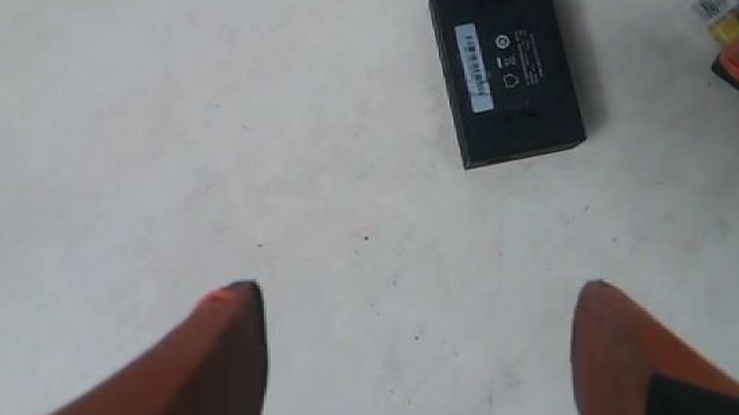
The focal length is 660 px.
With respect to the gripper, is the black network box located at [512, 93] located on the left or on the right? Reply in plain English.
Answer: Should be right.
From this vantage point, how far off is the black network box? Reply in plain English.
Answer: The depth is 28.8 centimeters.
